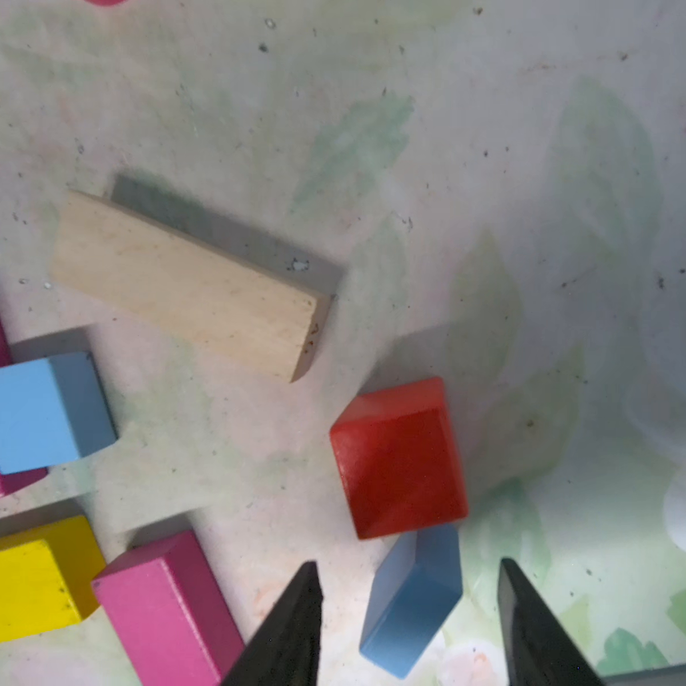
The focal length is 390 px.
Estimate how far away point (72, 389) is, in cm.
11.7
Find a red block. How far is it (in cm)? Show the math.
Pixel: (393, 441)
Edges: (340, 474), (456, 446)
Size in the image = sqrt((456 - 340)^2 + (474 - 446)^2) = 119 px
Physical size: about 2.9 cm
Distance = focal length * physical size / size in the image = 390 * 2.9 / 119 = 9.5 cm
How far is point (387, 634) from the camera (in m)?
0.10
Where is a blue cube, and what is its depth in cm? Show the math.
Pixel: (42, 408)
Edges: (27, 362), (59, 463)
Size in the image = sqrt((59 - 27)^2 + (463 - 362)^2) = 106 px
Physical size: about 3.0 cm
Distance = focal length * physical size / size in the image = 390 * 3.0 / 106 = 11.0 cm
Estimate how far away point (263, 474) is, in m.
0.13
